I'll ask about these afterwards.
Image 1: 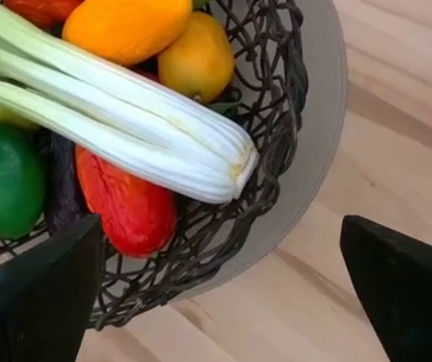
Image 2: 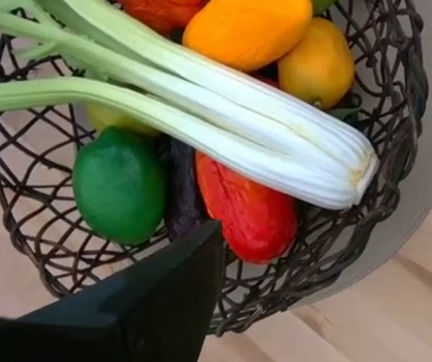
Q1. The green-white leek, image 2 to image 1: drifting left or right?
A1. Left.

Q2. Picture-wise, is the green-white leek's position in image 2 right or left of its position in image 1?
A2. Right.

